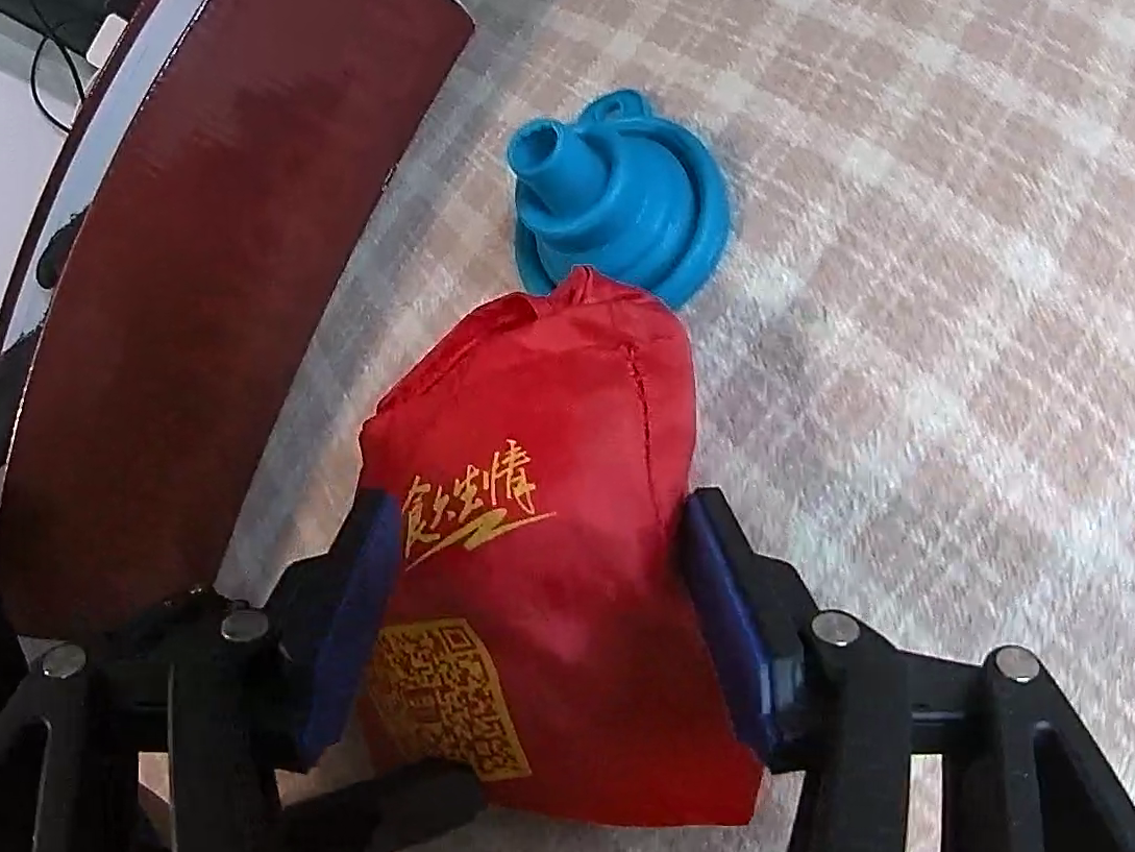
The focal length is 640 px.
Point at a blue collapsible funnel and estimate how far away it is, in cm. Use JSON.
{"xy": [618, 193], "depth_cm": 14.6}
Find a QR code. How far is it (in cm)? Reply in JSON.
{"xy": [433, 682], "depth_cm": 11.0}
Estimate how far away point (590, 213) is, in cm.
14.6
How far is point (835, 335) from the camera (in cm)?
13.3
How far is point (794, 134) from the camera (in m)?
0.152
